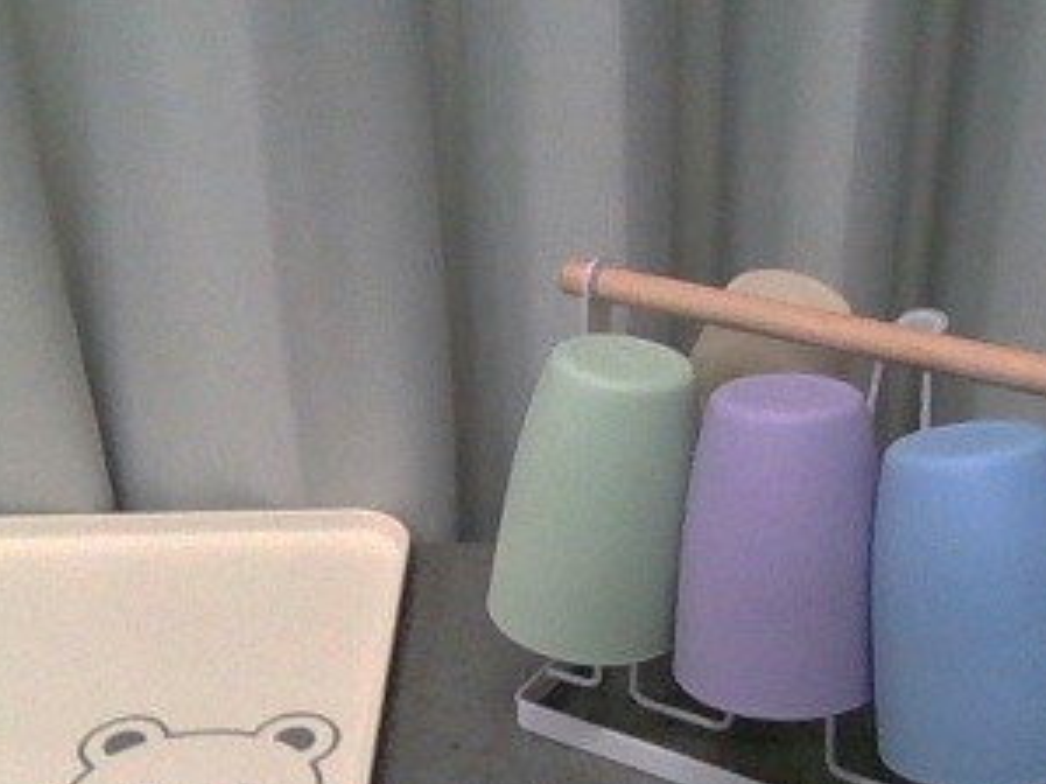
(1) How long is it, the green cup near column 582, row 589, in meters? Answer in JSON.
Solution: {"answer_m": 0.12}
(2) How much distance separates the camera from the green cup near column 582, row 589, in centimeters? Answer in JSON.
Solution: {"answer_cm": 50}
